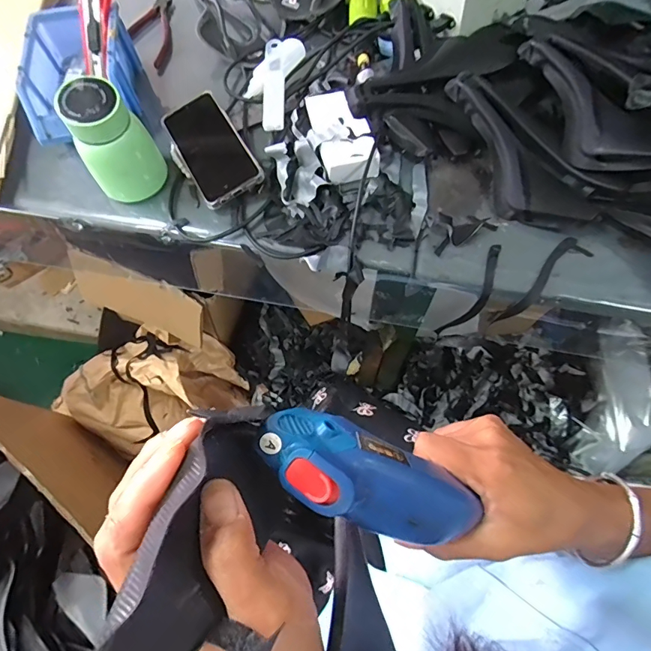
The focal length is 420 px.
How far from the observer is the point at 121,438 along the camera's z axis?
1124mm

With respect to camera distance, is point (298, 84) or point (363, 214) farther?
point (298, 84)

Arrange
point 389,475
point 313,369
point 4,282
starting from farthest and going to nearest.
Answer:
point 4,282
point 313,369
point 389,475

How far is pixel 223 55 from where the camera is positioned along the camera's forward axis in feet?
1.996

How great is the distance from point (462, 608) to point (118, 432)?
3.247 feet

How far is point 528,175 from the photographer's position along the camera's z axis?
1.653 feet

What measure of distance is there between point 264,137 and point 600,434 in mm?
1045

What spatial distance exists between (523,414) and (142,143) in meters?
1.026

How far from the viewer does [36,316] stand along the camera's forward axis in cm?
125.2

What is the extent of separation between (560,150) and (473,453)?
441 millimetres

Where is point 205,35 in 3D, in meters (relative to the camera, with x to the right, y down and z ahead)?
(-0.172, -0.416, 0.603)

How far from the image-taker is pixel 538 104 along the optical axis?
0.528 metres

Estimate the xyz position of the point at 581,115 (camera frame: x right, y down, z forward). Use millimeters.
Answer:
(305, -251, 501)

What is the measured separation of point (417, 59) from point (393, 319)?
36.3cm

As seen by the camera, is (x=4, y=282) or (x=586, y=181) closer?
(x=586, y=181)

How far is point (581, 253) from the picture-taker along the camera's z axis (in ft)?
1.582

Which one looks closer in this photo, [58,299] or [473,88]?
[473,88]

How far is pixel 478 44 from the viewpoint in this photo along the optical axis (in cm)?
56.6

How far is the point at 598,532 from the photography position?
0.246 meters

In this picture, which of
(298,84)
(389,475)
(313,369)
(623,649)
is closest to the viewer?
(389,475)

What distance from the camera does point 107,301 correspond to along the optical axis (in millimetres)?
977

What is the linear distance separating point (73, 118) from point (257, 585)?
46.8cm

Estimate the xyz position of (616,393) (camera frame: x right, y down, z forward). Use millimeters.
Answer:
(757, 177, 1094)
